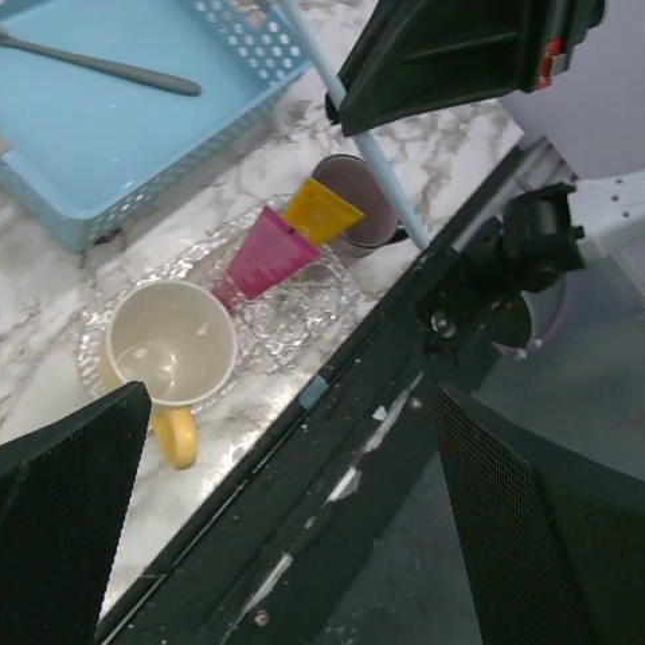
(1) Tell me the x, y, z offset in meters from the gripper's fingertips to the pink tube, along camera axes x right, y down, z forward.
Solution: (-0.019, -0.069, 0.196)
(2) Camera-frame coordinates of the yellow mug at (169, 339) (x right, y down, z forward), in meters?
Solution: (-0.111, 0.008, 0.407)
